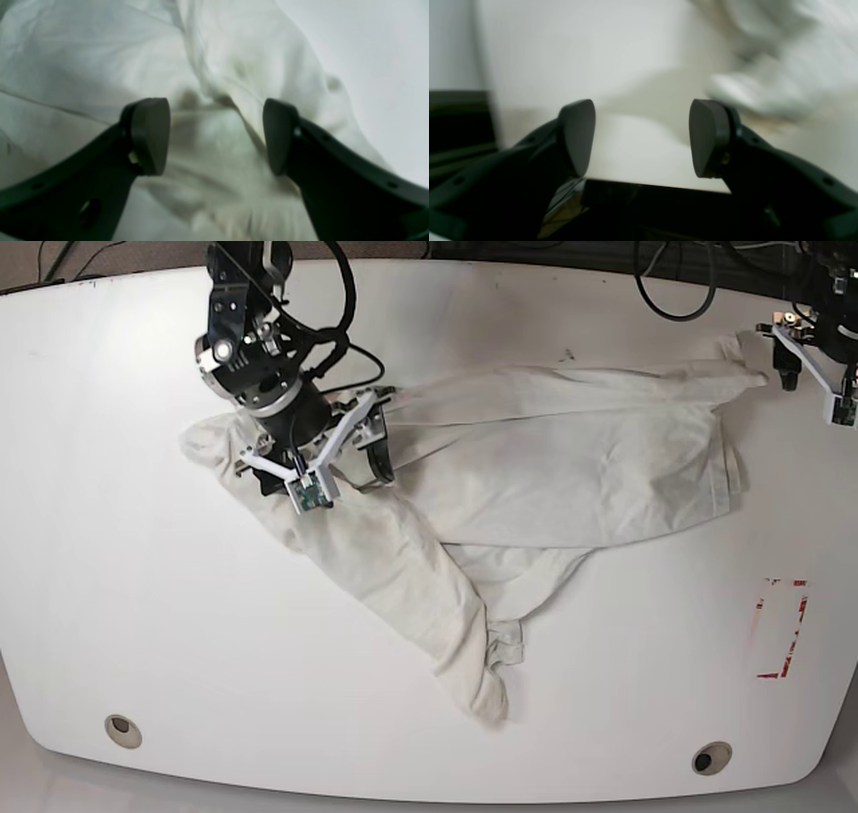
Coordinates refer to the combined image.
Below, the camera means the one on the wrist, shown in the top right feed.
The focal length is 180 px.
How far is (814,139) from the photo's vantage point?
192mm

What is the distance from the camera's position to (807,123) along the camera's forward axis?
0.191 metres

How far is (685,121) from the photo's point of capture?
223 mm

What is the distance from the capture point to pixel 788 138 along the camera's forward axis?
0.198 m

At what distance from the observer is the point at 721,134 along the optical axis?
75mm
